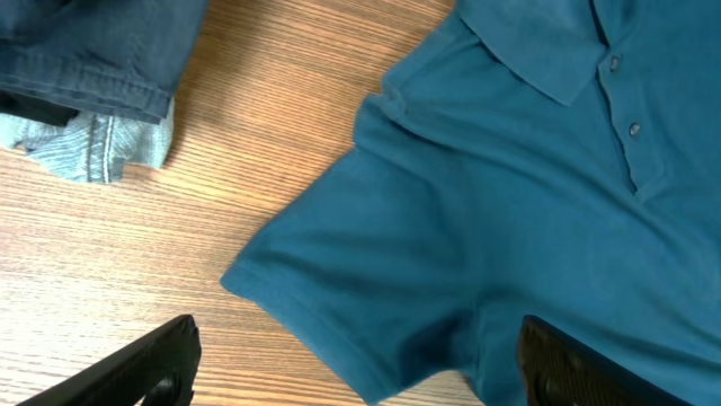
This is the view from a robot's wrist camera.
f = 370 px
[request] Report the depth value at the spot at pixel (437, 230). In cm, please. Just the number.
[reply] 28.1
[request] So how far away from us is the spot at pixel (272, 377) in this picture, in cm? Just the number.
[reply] 27.4
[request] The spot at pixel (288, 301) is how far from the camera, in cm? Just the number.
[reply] 26.4
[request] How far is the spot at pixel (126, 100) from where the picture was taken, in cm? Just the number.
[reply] 16.4
